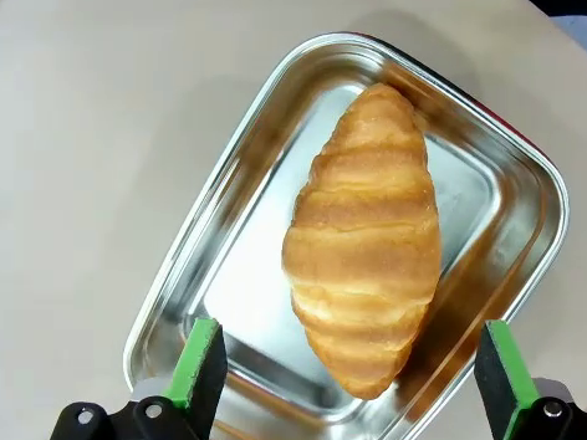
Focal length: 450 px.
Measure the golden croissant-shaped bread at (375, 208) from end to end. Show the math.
True size ≈ 12.4 cm
Edge pixels: (328, 368), (408, 101)
Size in the image = √((408 − 328)² + (368 − 101)²) = 279 px
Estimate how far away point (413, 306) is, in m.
0.18
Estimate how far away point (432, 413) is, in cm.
17.4
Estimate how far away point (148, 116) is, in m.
0.20
